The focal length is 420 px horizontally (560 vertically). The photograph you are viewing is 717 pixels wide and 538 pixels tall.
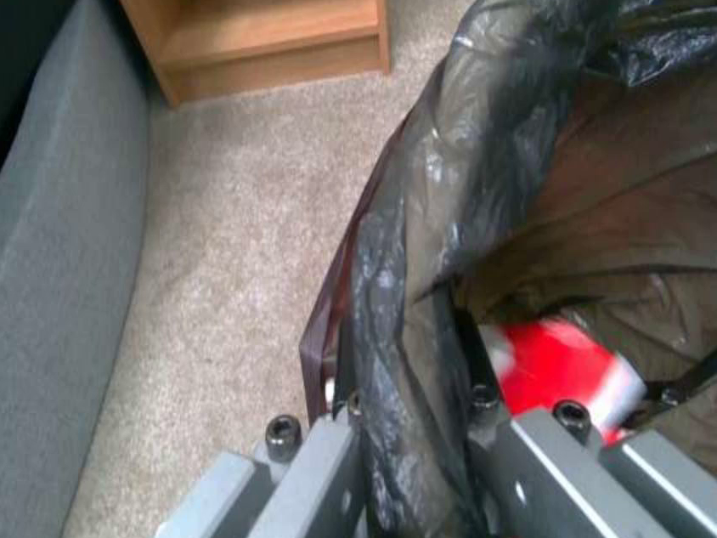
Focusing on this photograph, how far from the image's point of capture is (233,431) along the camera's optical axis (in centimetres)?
47.9

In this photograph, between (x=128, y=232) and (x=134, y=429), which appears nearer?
(x=134, y=429)

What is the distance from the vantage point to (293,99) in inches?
28.59

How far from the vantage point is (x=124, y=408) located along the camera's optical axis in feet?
1.682

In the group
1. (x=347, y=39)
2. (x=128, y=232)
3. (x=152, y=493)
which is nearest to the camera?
(x=152, y=493)

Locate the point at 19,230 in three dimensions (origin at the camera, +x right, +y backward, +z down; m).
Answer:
(-0.330, -0.409, -0.028)

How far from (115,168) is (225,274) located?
0.177 meters

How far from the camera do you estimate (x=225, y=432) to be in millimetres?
481

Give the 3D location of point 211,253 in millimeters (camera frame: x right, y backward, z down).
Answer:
(-209, -601, -16)

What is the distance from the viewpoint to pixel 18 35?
0.461m

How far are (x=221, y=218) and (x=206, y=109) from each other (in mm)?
207

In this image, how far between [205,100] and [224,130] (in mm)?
84

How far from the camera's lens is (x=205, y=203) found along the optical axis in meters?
0.648

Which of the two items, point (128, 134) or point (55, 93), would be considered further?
point (128, 134)

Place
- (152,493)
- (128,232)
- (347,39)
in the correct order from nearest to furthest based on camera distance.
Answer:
(152,493), (128,232), (347,39)

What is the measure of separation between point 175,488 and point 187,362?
117 mm

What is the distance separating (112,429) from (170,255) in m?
0.195

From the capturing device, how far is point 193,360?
1.734ft

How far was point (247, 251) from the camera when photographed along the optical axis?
59.4 centimetres

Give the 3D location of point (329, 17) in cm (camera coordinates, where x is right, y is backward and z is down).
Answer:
(-4.7, -68.9, -30.6)

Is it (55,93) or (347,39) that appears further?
(347,39)

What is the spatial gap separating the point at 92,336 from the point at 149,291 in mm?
101

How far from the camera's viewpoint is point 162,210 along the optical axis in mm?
649
